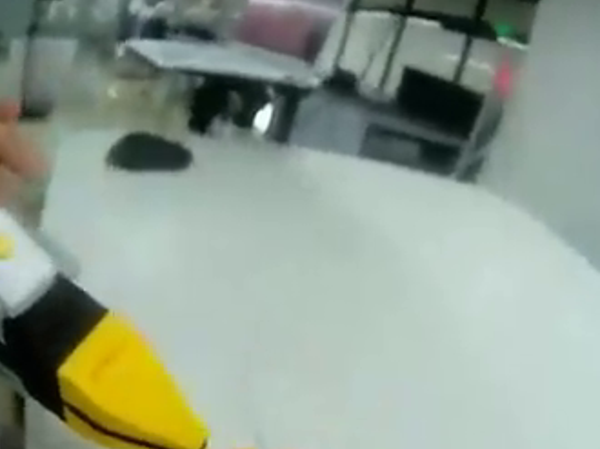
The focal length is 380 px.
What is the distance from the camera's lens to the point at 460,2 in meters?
3.29

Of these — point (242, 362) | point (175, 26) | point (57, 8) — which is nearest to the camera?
point (242, 362)

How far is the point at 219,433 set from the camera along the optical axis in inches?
6.59

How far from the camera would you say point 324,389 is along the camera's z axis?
0.22 metres

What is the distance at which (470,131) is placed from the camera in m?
2.63

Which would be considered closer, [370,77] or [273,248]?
[273,248]

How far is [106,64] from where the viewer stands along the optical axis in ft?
10.38

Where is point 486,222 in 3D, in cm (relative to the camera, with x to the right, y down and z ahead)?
(38.9, -1.4, 73.9)

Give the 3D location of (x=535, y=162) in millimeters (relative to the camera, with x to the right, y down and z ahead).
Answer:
(1737, -504, 2438)

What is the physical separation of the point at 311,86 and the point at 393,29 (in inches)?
164.27

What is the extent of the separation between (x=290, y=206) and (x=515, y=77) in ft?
9.28

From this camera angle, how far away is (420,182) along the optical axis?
821mm

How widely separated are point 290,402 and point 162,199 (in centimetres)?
25.2

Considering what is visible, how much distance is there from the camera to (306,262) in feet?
1.13

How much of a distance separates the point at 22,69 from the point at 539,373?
3.87 meters

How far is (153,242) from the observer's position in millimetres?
298

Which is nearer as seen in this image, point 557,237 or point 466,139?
point 557,237

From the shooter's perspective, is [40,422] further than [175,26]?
No

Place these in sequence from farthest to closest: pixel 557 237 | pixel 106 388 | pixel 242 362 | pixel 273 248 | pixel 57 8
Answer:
1. pixel 57 8
2. pixel 557 237
3. pixel 273 248
4. pixel 242 362
5. pixel 106 388

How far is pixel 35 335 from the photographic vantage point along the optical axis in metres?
0.07

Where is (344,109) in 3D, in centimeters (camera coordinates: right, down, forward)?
(28.8, -72.0, 233.7)

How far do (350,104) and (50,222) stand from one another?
7.273ft

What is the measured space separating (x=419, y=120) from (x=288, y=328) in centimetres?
261.0
